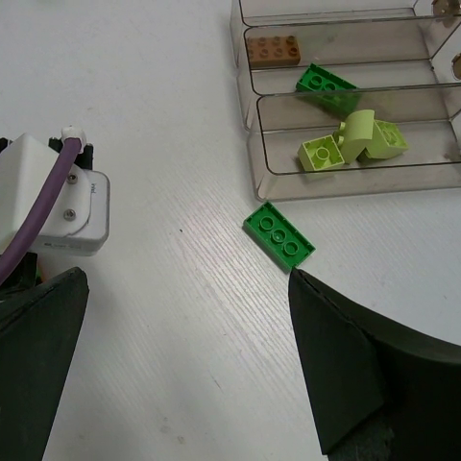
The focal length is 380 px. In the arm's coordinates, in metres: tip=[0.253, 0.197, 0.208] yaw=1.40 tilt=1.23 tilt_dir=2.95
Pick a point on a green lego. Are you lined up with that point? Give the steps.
Green lego: pixel (270, 230)
Spot straight below the gripper: (187, 328)
Gap right in the picture ≈ 0.076 m
Gap up in the picture ≈ 0.089 m
Picture right, in the arm's axes = (cos(yaw), sin(yaw)) = (cos(1.40), sin(1.40)) = (0.170, 0.985)
Picture up, in the arm's axes = (-sin(yaw), cos(yaw)) = (-0.985, 0.170)
Move = gap right × picture right + gap up × picture up = 0.076 × (0.170, 0.985) + 0.089 × (-0.985, 0.170) = (-0.075, 0.090) m
Goal = tip + move = (0.253, 0.197) + (-0.075, 0.090) = (0.178, 0.287) m
Length of the move = √((-0.075)² + 0.090²) = 0.117 m
Lined up (within 0.02 m)? 0.117 ≥ 0.02, so no
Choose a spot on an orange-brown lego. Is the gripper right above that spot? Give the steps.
Orange-brown lego: pixel (267, 52)
Spot straight below the gripper: (187, 328)
Gap right in the picture ≈ 0.082 m
Gap up in the picture ≈ 0.290 m
Picture right, in the arm's axes = (cos(yaw), sin(yaw)) = (cos(1.40), sin(1.40)) = (0.170, 0.985)
Picture up, in the arm's axes = (-sin(yaw), cos(yaw)) = (-0.985, 0.170)
Move = gap right × picture right + gap up × picture up = 0.082 × (0.170, 0.985) + 0.290 × (-0.985, 0.170) = (-0.272, 0.130) m
Goal = tip + move = (0.253, 0.197) + (-0.272, 0.130) = (-0.019, 0.327) m
Length of the move = √((-0.272)² + 0.130²) = 0.301 m
Lined up (within 0.02 m)? 0.301 ≥ 0.02, so no
